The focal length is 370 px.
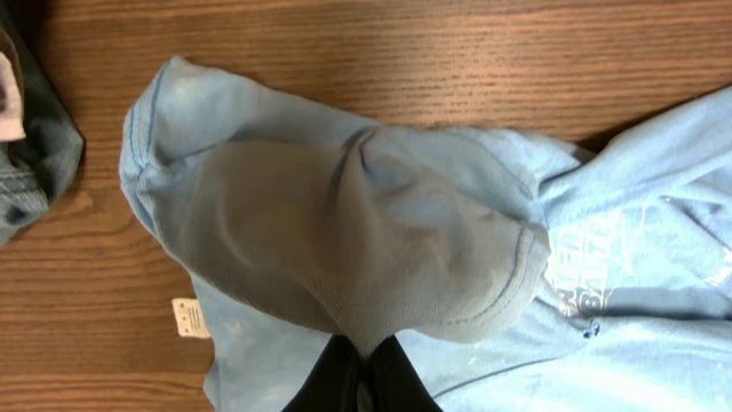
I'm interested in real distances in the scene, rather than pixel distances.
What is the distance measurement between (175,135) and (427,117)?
131 millimetres

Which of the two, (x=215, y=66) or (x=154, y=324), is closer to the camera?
(x=215, y=66)

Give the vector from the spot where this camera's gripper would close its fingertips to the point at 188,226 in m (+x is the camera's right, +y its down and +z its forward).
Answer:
(-0.086, -0.024, 0.086)

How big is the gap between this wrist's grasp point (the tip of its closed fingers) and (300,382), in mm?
157

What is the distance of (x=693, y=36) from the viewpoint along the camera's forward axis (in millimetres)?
183

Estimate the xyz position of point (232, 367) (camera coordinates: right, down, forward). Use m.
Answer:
(-0.084, 0.101, 0.232)

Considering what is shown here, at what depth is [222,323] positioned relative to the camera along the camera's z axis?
22.6cm

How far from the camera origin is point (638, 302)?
8.49 inches

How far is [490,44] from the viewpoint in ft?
0.615

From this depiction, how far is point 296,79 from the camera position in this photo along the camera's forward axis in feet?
0.639

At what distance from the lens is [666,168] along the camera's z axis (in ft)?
0.627

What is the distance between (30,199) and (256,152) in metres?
0.108

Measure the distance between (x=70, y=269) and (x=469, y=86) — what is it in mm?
259

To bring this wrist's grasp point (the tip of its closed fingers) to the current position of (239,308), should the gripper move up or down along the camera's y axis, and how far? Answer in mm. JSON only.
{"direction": "down", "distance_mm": 27}

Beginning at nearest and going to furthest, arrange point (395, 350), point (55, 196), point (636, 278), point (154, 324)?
point (395, 350)
point (55, 196)
point (636, 278)
point (154, 324)

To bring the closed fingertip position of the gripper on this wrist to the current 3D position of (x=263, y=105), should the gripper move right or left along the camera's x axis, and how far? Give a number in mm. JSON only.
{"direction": "left", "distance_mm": 53}

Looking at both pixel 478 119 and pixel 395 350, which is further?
pixel 478 119

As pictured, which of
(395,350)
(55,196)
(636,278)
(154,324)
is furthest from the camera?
(154,324)

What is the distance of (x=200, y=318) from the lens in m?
0.232

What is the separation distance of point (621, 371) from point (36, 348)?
0.371 m

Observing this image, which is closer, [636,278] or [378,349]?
[378,349]

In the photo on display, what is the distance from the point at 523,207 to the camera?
0.642ft

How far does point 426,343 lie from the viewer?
22.4 centimetres

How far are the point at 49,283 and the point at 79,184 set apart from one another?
0.231ft

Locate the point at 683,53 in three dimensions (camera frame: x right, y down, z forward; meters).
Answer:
(0.160, -0.077, 0.185)

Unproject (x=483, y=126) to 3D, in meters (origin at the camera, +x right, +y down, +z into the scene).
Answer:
(0.062, -0.043, 0.198)

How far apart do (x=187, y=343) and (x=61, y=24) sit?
0.634ft
